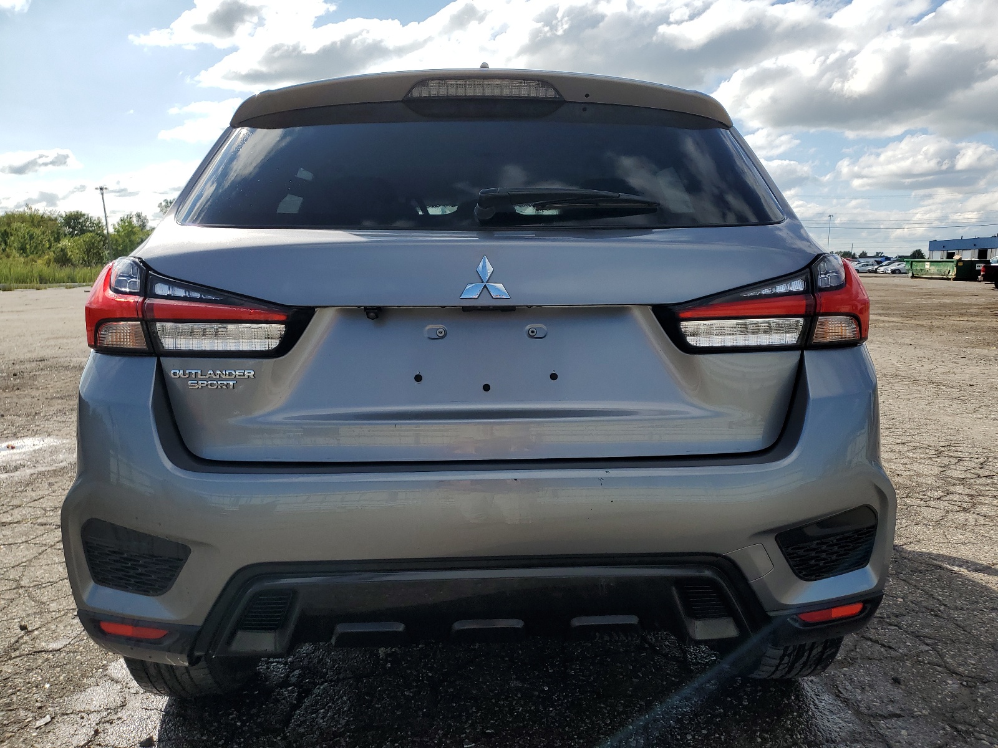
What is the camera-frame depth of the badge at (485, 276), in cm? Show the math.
Edge pixels: (459, 296), (509, 296)
True span parallel to the image plane ≈ 9.4 cm
Span in the image = 509 - 459 = 50 px
Focal length ≈ 750 px
Depth = focal length · true span / span in the image = 750 · 9.4 / 50 = 141.0 cm
